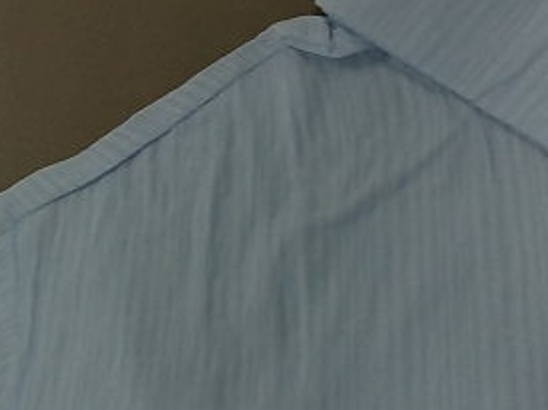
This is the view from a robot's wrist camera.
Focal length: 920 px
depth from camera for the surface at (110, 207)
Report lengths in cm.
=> Roughly 38.8 centimeters from the viewpoint.
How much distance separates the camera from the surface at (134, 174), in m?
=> Somewhere near 0.389 meters.
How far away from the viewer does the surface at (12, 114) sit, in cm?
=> 41.9 centimeters or so.
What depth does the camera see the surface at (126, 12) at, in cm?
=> The camera is 41.7 centimeters from the surface at (126, 12).
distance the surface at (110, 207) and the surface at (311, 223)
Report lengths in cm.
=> 8.7 centimeters
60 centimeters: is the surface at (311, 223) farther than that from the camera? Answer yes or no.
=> No
